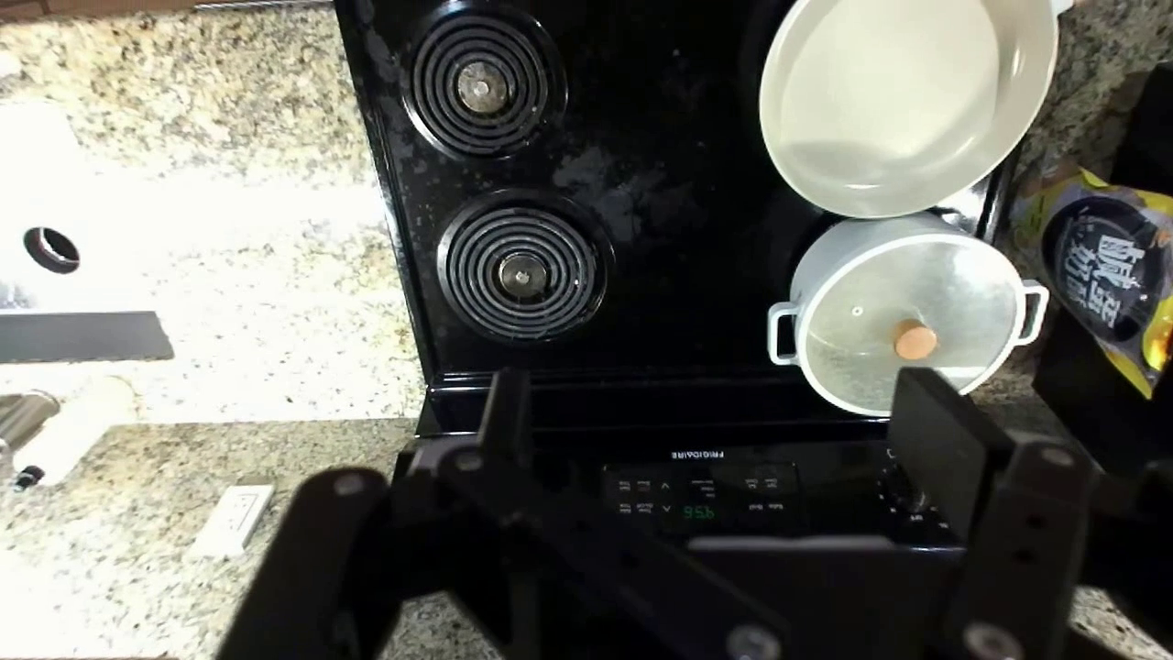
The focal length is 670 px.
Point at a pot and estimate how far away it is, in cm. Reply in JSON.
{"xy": [910, 296], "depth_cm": 70.6}
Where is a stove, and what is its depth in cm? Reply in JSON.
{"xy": [605, 230], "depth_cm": 72.3}
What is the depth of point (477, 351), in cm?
81.6
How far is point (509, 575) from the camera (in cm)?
9.8
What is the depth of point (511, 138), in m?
0.663
